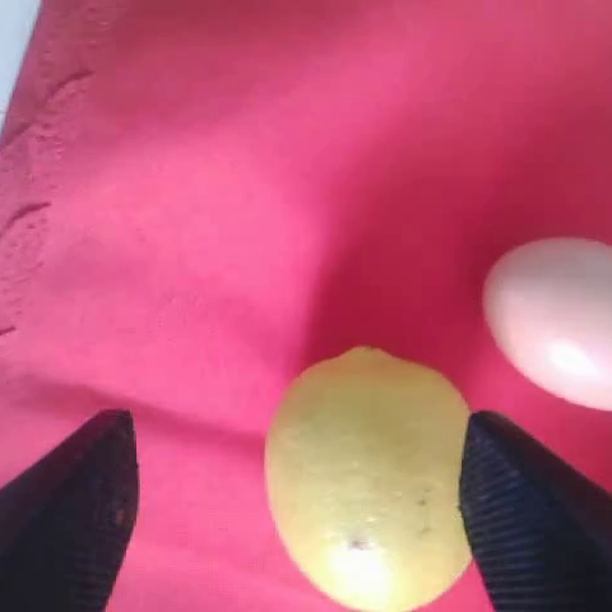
sideways offset of the red cloth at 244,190 from fingertips = 16 millimetres left
tool tip to the egg at 593,324 = 85 millimetres
EE vertical move in image to aim at the red cloth = Up
